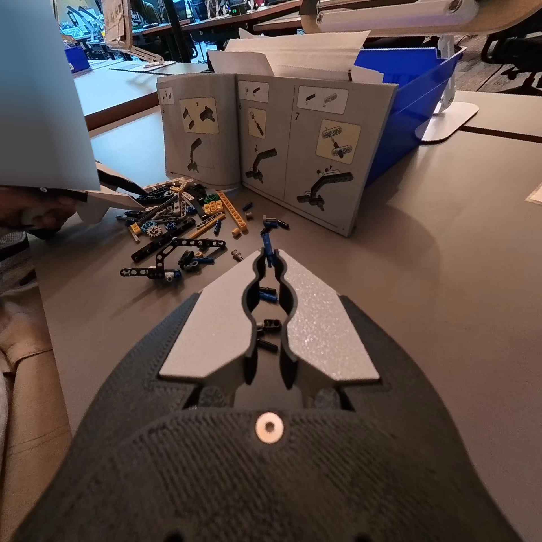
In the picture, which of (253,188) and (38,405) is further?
(253,188)

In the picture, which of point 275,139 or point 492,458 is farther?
point 275,139

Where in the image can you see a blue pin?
(267,245)

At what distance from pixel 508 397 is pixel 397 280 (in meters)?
0.099

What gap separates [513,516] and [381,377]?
13.3 cm

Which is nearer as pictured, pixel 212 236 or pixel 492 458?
pixel 492 458

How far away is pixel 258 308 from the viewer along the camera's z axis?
20.5cm

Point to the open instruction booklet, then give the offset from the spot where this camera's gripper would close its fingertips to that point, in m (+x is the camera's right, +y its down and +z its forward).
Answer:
(264, 141), offset (-0.008, -0.141, 0.119)

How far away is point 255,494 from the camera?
0.135 ft

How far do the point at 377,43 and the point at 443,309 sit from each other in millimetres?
2043

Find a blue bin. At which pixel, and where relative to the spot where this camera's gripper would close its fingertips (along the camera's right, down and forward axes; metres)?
(410, 88), offset (0.138, -0.165, 0.071)

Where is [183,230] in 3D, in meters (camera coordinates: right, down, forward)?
(-0.112, -0.052, 0.290)

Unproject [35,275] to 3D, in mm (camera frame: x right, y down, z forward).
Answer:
(-312, 7, 301)

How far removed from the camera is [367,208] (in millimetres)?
270

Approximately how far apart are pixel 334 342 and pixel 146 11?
18.562 ft

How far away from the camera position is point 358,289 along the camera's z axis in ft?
0.665

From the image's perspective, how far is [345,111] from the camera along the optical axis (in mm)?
192

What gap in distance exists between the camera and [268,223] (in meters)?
0.270

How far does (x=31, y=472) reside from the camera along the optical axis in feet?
0.551

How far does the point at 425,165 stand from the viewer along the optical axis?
12.12 inches
